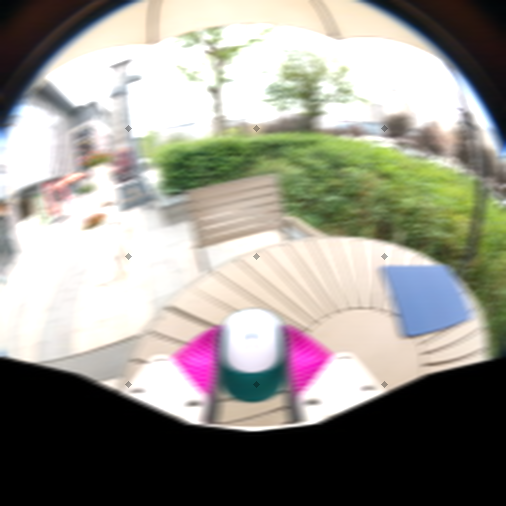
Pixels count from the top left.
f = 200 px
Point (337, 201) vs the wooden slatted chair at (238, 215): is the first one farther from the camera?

Yep

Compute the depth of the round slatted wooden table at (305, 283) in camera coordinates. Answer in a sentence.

Looking through the camera, the round slatted wooden table at (305, 283) is about 40 centimetres away.

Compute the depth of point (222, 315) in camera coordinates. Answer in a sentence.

Point (222, 315) lies at roughly 35 centimetres from the camera.

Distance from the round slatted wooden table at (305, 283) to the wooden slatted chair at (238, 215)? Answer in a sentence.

The distance separating the wooden slatted chair at (238, 215) and the round slatted wooden table at (305, 283) is roughly 61 centimetres.

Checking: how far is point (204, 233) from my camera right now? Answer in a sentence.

Point (204, 233) sits 91 centimetres from the camera.

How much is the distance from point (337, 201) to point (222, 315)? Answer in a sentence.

The distance separating point (337, 201) and point (222, 315) is roughly 187 centimetres.

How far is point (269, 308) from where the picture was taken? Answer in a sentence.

From the look of it, point (269, 308) is 36 centimetres from the camera.

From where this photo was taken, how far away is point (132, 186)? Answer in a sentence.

From the lens, point (132, 186) is about 384 centimetres away.

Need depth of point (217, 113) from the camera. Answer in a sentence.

The z-distance from the camera to point (217, 113) is 371 centimetres.

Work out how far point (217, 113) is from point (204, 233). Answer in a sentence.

In the real scene, point (217, 113) and point (204, 233) are separated by 423 centimetres, point to point.

